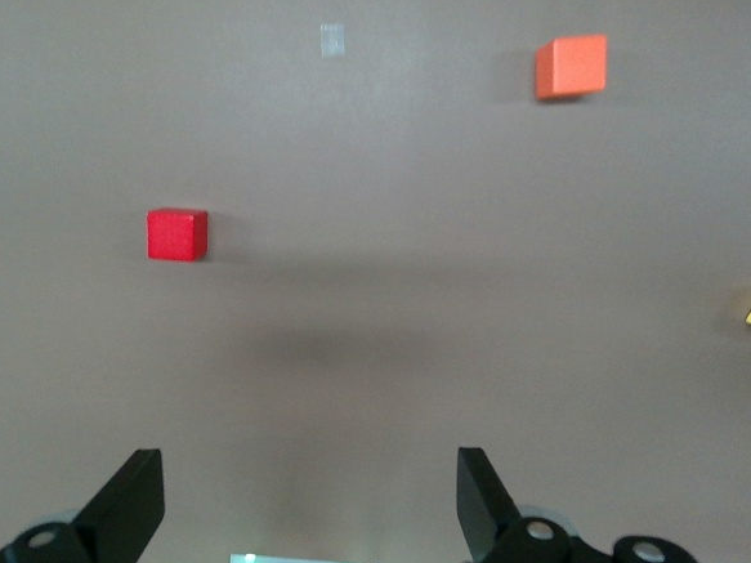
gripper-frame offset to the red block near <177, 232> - 16 centimetres to the left, 7 centimetres up, 35 centimetres forward
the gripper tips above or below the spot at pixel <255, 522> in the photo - above
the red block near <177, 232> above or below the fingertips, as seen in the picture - above
